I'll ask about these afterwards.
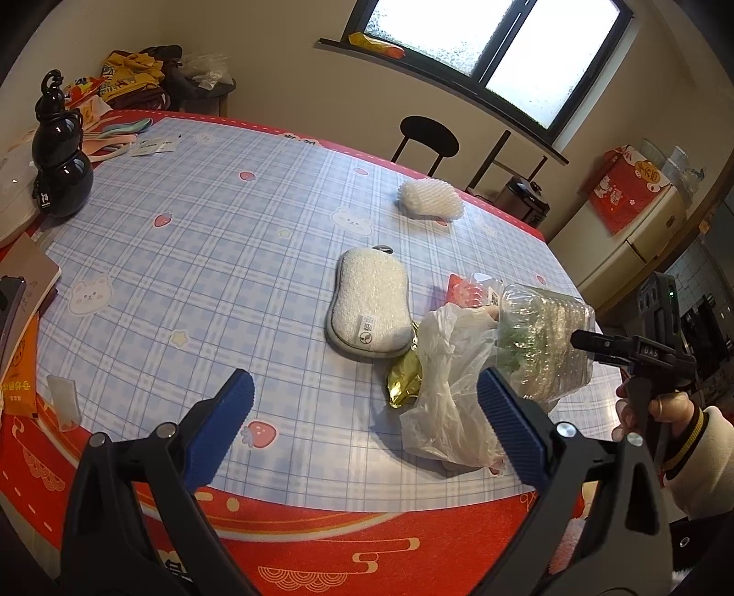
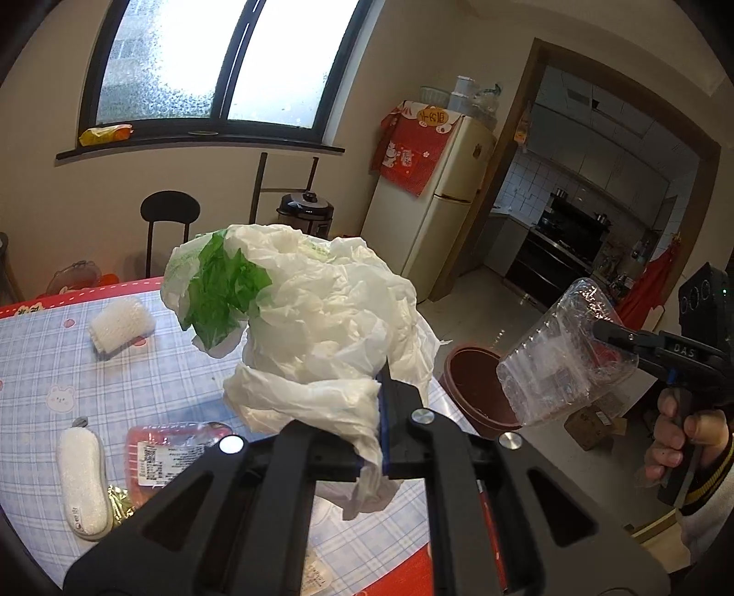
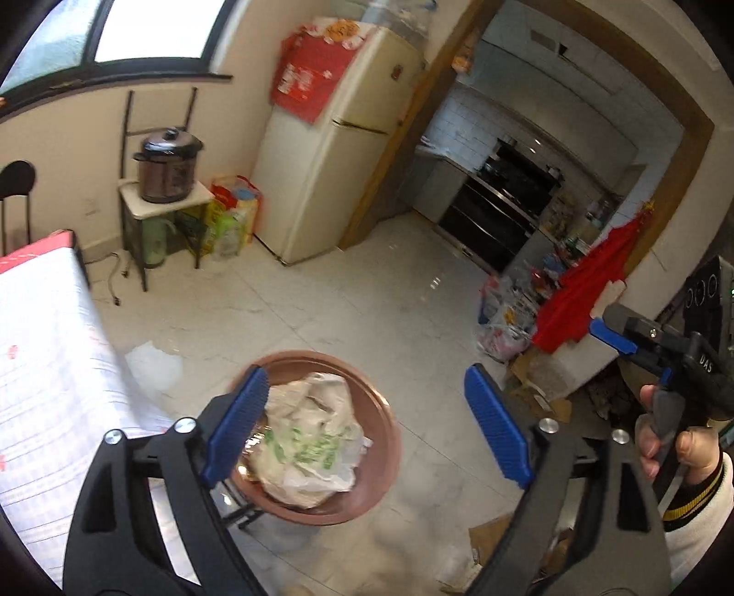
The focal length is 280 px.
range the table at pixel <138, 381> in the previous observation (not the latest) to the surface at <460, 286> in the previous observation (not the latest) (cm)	270
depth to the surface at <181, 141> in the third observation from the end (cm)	40
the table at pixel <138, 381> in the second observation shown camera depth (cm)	30
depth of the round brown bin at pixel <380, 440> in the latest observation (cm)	40
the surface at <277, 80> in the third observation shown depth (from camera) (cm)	111
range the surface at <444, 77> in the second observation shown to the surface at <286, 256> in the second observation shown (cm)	236
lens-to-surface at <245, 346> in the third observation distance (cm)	113
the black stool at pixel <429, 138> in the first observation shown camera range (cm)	97
